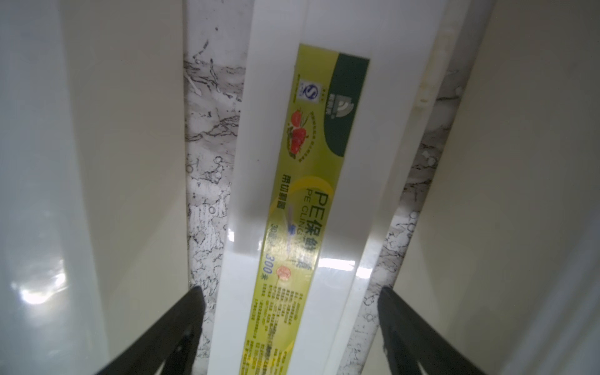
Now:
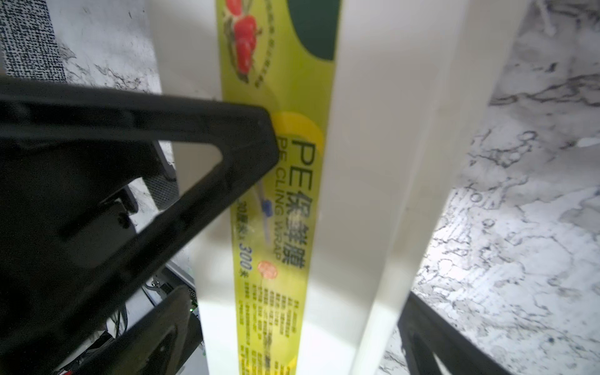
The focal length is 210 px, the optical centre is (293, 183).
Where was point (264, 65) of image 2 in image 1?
moved
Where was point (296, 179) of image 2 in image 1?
moved
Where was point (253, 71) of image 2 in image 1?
moved
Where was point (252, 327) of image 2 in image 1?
moved
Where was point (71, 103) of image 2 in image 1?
moved
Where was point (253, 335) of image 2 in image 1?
moved
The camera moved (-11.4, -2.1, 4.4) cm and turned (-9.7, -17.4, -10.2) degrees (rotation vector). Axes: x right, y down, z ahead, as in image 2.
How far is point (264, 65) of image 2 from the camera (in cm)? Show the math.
In image 1: it moved, so can't triangulate
Depth ≈ 6.0 cm
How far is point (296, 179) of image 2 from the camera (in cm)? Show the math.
In image 1: it moved, so can't triangulate
Depth ≈ 6.8 cm
